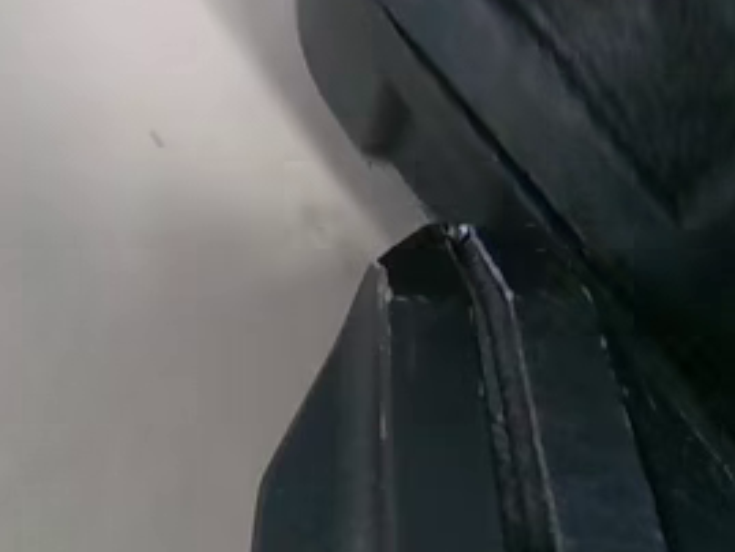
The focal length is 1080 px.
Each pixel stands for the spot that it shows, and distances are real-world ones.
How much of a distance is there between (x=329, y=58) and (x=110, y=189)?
0.03 metres

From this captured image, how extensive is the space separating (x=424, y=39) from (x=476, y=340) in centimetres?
2.3

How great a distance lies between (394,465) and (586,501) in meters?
0.01

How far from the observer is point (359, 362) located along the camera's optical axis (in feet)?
0.23

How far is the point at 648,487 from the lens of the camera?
62 mm

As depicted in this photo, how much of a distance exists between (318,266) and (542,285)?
0.115ft

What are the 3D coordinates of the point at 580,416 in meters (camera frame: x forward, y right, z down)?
(0.065, 0.013, 0.008)

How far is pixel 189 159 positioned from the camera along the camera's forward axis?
4.17 inches

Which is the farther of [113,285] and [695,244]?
[113,285]

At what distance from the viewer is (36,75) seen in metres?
0.10

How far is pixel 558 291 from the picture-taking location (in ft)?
0.24

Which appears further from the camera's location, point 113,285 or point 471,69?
point 113,285

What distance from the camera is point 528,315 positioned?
0.236ft

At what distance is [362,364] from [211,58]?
2.00 inches

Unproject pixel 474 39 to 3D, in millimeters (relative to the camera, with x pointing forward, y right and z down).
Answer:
(74, 7, -16)

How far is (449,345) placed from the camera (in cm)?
7.0

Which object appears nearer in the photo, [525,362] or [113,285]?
[525,362]

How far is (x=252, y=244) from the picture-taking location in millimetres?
105

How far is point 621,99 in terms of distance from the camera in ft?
0.22

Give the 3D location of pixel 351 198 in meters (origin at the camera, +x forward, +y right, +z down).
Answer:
(0.108, -0.002, -0.008)
